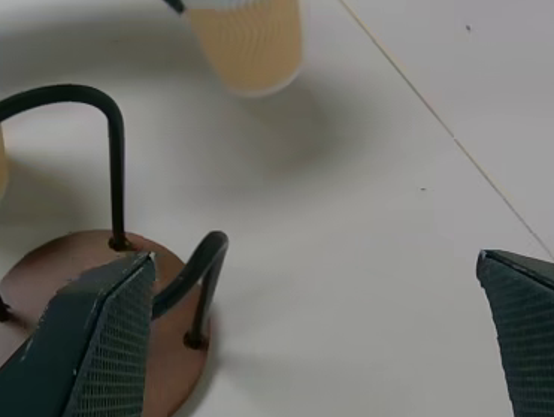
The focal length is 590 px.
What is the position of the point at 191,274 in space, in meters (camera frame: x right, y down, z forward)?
(-0.025, 0.019, 0.174)

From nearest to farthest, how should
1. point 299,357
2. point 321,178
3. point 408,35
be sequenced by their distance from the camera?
1. point 299,357
2. point 321,178
3. point 408,35

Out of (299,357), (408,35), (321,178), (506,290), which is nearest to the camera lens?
(506,290)

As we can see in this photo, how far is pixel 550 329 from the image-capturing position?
0.08 metres

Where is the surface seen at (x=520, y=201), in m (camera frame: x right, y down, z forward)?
(0.151, -0.005, 0.371)

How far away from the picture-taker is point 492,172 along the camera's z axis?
379mm

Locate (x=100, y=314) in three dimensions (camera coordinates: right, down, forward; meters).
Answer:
(-0.023, 0.014, 0.075)

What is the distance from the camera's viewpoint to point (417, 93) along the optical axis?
0.40 metres

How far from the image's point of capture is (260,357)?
29.0cm

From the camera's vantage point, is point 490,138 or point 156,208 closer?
point 156,208

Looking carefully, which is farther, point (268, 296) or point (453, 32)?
point (453, 32)

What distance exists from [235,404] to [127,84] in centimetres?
20.0

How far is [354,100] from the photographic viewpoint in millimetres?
388

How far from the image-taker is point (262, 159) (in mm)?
351

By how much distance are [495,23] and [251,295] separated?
0.29 metres

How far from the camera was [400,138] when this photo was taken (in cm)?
37.9

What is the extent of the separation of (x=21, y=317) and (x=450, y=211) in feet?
0.80

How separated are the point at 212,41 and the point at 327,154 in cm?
9.8

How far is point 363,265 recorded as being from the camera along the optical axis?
328 mm

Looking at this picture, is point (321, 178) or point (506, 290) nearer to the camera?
point (506, 290)

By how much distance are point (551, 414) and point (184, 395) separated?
0.21 m

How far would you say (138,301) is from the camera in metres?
0.09

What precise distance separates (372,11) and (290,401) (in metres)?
0.29
